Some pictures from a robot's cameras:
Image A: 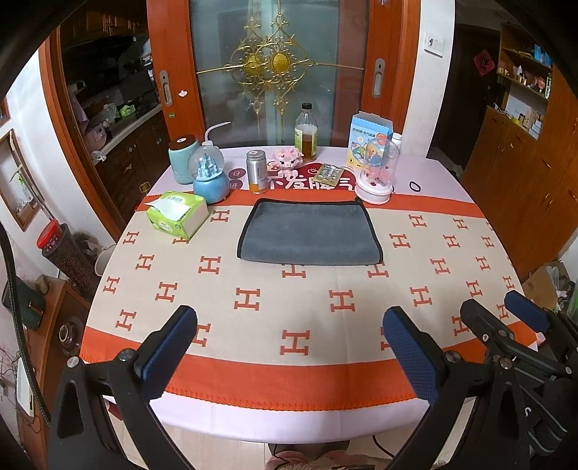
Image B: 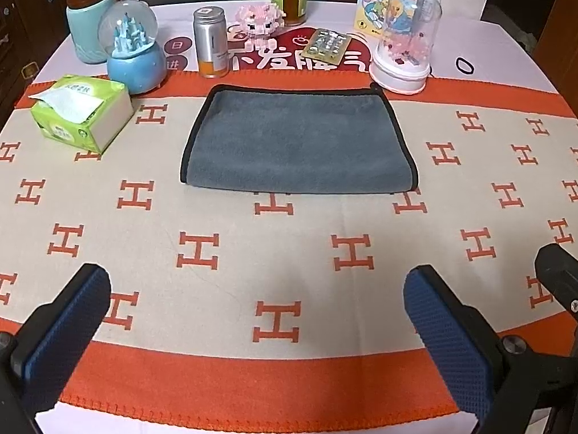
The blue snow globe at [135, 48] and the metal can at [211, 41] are 0.12 meters apart.
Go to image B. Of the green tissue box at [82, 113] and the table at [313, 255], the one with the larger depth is the green tissue box.
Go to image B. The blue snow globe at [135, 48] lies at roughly 0.51 meters from the camera.
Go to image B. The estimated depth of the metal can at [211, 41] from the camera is 0.52 meters.
